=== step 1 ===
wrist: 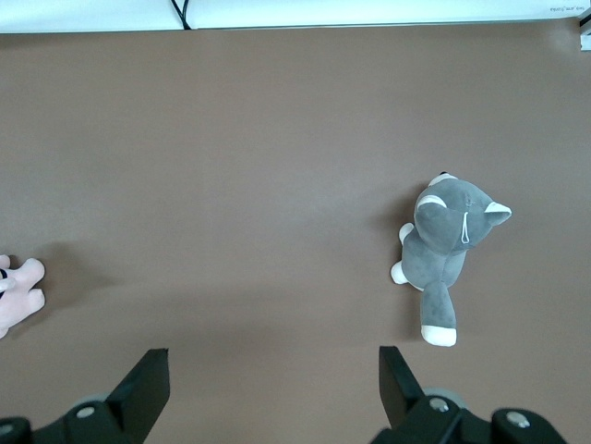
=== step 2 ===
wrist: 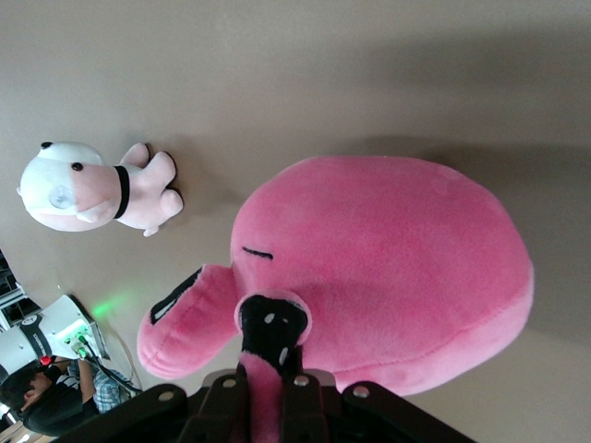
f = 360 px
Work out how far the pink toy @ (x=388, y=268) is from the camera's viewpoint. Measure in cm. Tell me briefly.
About 15.8 centimeters.
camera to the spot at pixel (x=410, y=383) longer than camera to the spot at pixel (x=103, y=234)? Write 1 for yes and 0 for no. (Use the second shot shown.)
0
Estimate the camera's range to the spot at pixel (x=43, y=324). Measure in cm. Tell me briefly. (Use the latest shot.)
Roughly 101.6 centimeters.
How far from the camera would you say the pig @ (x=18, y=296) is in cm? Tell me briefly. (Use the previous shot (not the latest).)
Approximately 58.8 centimeters.
